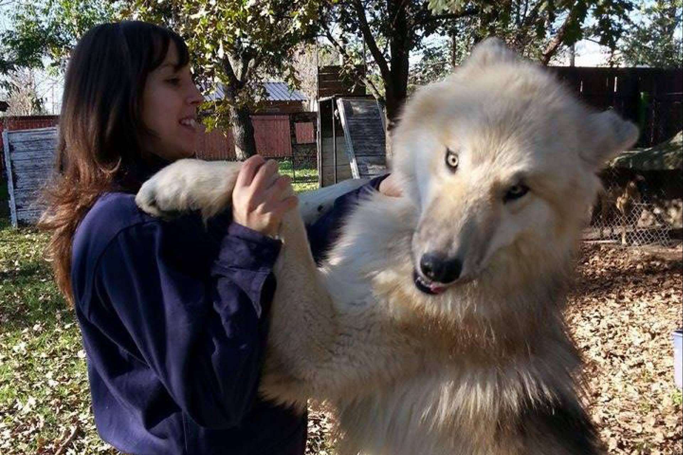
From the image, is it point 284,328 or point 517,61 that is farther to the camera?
point 517,61

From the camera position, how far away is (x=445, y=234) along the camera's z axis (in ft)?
5.91

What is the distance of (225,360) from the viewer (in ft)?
4.69

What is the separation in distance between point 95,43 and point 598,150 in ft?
5.39

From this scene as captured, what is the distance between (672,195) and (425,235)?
909 mm

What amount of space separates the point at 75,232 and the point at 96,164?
0.69 feet

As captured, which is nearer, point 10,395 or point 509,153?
point 509,153

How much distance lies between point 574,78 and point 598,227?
329cm

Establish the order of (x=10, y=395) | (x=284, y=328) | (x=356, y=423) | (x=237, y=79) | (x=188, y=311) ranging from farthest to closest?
(x=237, y=79)
(x=10, y=395)
(x=356, y=423)
(x=284, y=328)
(x=188, y=311)

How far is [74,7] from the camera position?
1365 cm

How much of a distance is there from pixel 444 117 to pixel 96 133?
111 centimetres

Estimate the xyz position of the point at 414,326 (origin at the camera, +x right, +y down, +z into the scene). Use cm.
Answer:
(24, 33, 198)

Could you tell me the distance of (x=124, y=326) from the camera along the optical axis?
1562mm

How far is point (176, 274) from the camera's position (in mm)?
1495

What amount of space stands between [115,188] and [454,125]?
42.6 inches

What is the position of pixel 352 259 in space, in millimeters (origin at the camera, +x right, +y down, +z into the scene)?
(39, 113, 2102)

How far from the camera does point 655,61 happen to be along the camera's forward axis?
1.74 m

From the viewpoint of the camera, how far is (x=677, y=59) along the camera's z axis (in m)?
0.95

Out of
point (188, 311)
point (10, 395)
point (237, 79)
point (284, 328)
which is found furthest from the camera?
point (237, 79)

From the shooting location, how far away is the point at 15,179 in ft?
40.8

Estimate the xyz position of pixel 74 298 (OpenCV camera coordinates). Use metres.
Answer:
(-0.74, 0.20, 1.66)

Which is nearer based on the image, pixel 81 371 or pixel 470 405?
pixel 470 405

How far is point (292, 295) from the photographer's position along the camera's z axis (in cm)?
183
